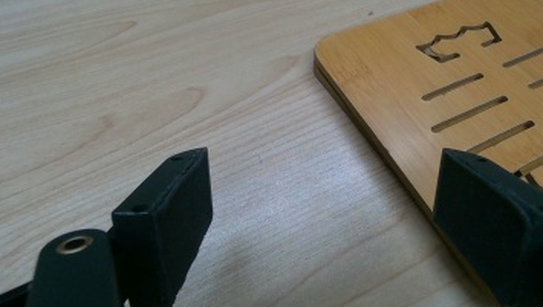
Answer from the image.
[request] How far back from the lens is the surface at (71, 194)?
[reply] roughly 0.133 m
[request] From where this photo was taken, how far away is the surface at (100, 55)?
[reply] roughly 0.172 m
[request] Work out how far the surface at (29, 69) is from the camera's viewpoint.
[reply] roughly 0.168 m
[request] how far away is the surface at (260, 109) from the camera in this shot
[reply] roughly 0.153 m
[request] Which one is more distant from the lens: the surface at (8, 260) or the surface at (230, 57)?
[reply] the surface at (230, 57)
[request] How far would I have to move to get from the surface at (100, 55) to the surface at (230, 57) in a straight line?
[reply] roughly 0.066 m
[request] Checking: how far is the surface at (248, 34) from my camera right now?
[reply] roughly 0.179 m
